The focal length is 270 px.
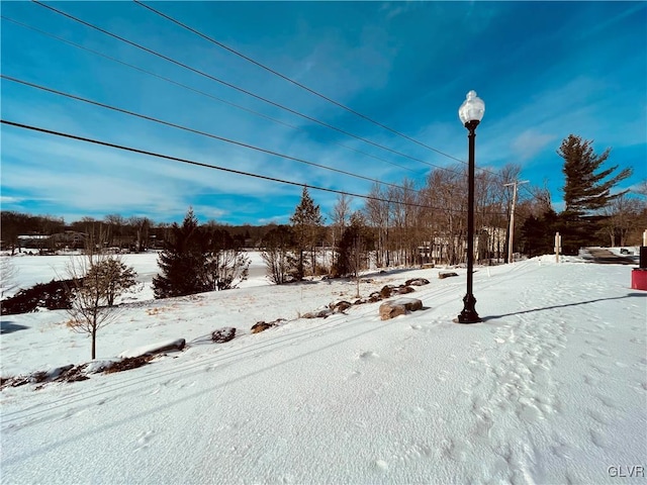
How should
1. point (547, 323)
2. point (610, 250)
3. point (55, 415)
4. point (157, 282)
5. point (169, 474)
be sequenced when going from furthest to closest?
point (610, 250) > point (157, 282) > point (547, 323) > point (55, 415) > point (169, 474)

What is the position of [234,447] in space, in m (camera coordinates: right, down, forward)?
(-0.68, 1.55, 2.07)

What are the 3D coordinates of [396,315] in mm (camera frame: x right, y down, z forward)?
(1456, 1456, 5426)

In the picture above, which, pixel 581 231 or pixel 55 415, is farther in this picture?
pixel 581 231

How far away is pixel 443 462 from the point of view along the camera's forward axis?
184 cm

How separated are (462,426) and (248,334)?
5646 mm

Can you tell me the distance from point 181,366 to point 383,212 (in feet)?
106

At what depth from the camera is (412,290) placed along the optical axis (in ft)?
34.1

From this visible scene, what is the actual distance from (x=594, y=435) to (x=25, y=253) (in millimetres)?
76631

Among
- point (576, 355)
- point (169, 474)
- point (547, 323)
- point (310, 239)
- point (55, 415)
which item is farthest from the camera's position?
point (310, 239)

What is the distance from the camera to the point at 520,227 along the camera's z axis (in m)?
34.3

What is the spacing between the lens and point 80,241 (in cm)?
926

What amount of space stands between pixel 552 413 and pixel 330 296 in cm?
1295

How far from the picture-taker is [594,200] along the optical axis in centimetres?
2167

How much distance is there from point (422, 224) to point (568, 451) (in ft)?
99.9

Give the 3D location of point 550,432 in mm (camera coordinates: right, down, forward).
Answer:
(1712, 1438, 2061)

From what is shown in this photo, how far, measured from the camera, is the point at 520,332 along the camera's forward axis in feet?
13.9

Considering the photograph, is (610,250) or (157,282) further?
(610,250)

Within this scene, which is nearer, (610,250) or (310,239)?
(310,239)

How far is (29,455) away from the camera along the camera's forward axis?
215 cm

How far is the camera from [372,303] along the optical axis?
314 inches

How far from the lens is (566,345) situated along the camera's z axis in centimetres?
371

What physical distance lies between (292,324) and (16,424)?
4425 millimetres
